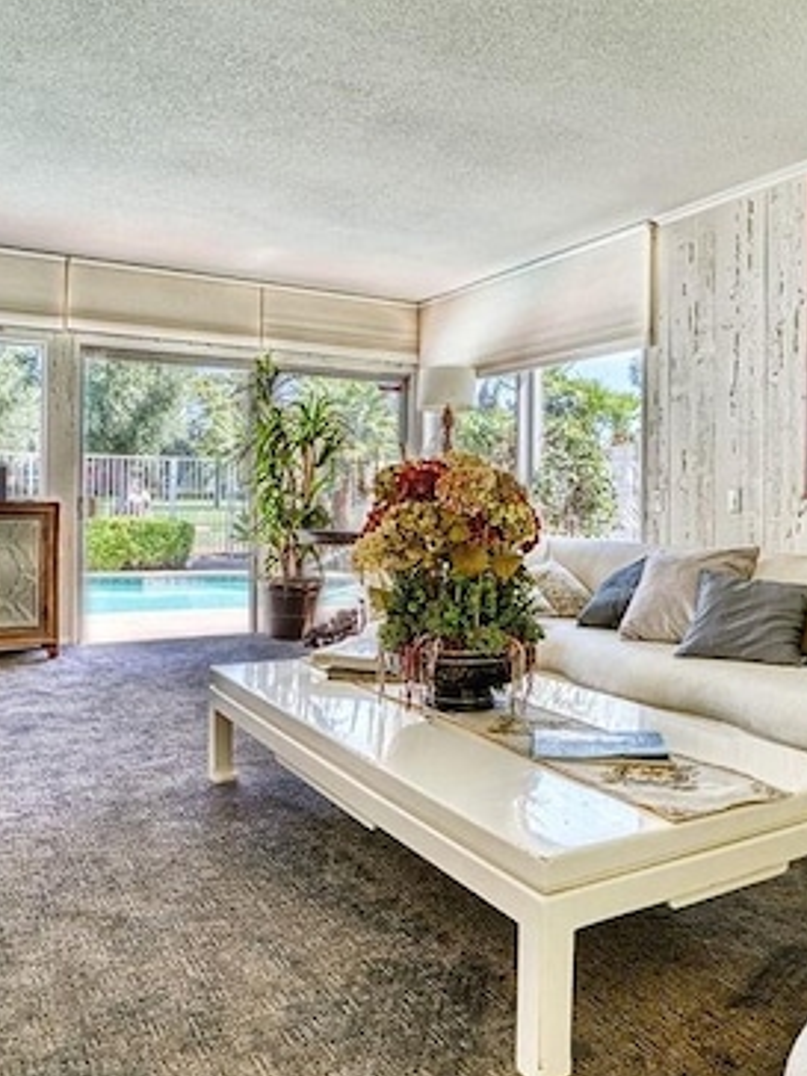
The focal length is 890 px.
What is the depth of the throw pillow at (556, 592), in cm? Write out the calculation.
Edges: (534, 591), (590, 591)
Real size ≈ 28.6 cm
Size in pixels = 590 - 534 = 56 px
Depth = focal length × real size / size in pixels = 890 × 28.6 / 56 = 454.5 cm
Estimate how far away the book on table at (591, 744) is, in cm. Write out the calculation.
Edges: (529, 744), (667, 744)
Real size ≈ 33.6 cm
Size in pixels = 667 - 529 = 138 px
Depth = focal length × real size / size in pixels = 890 × 33.6 / 138 = 216.7 cm
